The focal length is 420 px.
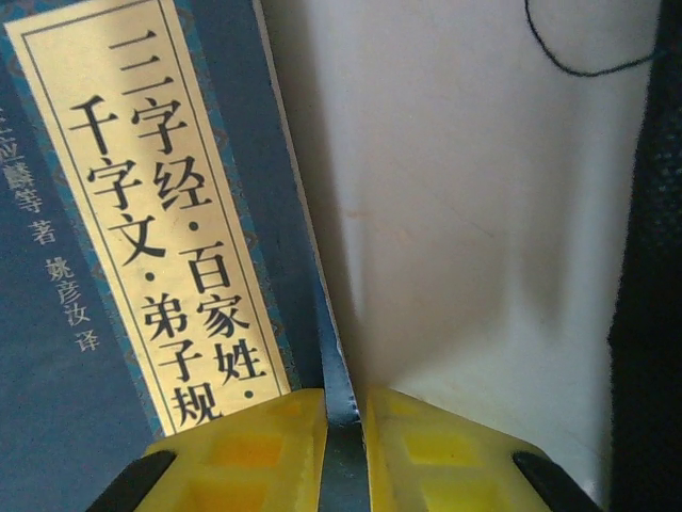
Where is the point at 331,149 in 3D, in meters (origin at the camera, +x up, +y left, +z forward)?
(0.022, 0.001, 0.086)

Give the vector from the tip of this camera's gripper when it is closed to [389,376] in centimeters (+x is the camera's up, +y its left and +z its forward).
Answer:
(0.7, -1.0, 0.1)

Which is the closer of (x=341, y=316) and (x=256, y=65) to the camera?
(x=256, y=65)

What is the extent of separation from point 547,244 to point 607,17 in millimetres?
35

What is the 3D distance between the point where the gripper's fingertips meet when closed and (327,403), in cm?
0.7

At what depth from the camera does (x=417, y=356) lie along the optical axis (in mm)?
90

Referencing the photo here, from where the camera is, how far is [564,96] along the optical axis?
6.4 cm

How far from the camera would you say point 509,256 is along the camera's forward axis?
0.245ft

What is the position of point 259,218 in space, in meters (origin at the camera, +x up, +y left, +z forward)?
(0.007, 0.014, 0.076)

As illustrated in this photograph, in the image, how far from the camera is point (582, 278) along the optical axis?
0.071m

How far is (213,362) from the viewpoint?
84 mm

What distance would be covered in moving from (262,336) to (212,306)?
11mm

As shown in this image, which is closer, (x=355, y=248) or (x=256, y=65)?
(x=256, y=65)

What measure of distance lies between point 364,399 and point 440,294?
1.15 inches

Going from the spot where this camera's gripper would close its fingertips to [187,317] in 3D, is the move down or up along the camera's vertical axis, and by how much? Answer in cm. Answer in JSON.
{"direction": "up", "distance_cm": 2.2}

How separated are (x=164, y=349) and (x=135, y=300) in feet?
0.038

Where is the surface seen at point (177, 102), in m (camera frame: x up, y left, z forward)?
(0.026, 0.027, 0.070)

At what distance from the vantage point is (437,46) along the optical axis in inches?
2.81

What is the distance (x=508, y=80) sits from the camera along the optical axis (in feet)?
0.221

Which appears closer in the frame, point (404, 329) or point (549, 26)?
point (549, 26)

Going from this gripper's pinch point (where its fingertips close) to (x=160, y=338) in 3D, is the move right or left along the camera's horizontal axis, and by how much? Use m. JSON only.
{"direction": "left", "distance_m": 0.037}

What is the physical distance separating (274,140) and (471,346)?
0.054 m

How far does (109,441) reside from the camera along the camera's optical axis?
9.2cm

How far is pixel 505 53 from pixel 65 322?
9.6 cm

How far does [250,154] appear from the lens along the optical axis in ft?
0.239
